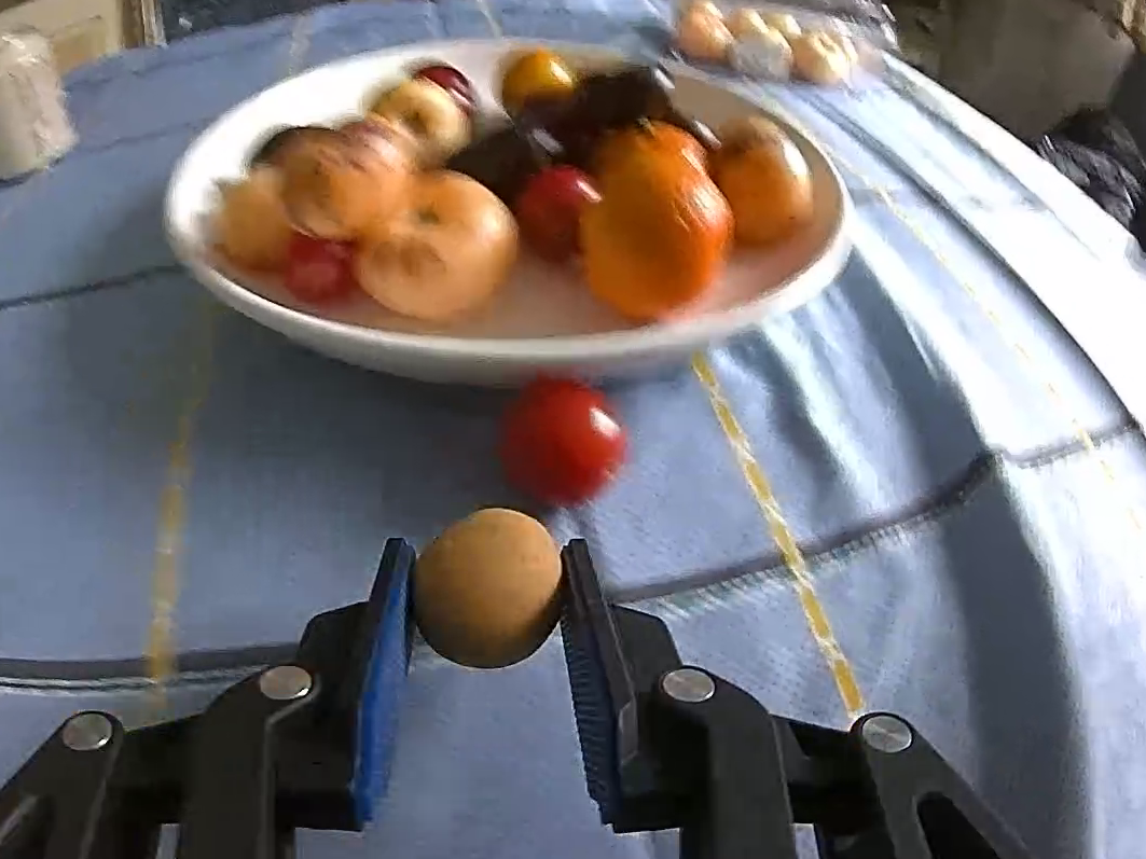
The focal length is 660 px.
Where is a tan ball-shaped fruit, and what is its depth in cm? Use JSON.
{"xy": [487, 573], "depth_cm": 10.3}
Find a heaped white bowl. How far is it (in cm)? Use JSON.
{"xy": [541, 321], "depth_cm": 19.7}
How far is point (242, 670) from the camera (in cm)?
13.3
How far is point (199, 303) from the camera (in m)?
0.23
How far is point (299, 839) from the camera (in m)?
0.11
